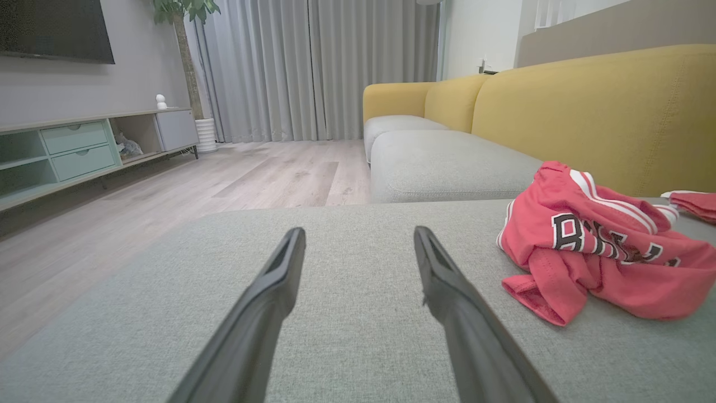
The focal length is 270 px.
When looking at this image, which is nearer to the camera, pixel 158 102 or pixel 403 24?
pixel 158 102

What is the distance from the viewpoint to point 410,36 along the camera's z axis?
3.25 m

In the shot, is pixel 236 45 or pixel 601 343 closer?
pixel 601 343

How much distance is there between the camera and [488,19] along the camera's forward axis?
1987 millimetres

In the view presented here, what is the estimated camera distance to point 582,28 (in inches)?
45.45

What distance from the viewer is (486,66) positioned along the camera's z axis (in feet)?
6.74

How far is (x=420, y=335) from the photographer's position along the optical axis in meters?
0.22

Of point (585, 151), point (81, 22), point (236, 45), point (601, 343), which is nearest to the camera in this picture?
point (601, 343)

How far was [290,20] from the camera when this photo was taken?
3.16m

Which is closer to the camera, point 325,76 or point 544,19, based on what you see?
point 544,19

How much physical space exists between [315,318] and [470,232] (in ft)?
0.76

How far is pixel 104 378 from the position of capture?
196mm

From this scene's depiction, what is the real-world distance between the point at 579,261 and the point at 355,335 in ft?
0.66

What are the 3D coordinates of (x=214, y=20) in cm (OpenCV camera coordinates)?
(-170.6, -228.6, 315.1)

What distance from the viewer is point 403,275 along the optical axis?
11.24 inches

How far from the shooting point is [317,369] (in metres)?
0.20

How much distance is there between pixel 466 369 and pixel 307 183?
72.81 inches

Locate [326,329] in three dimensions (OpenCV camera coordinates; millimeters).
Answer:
(-26, 97, 227)

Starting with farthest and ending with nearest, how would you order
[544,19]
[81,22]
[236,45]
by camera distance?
1. [236,45]
2. [81,22]
3. [544,19]

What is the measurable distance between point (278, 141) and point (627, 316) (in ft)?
12.57

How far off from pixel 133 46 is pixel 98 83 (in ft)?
1.87

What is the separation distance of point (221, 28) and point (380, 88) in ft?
6.99

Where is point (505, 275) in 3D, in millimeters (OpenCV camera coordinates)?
(150, 63, 276)
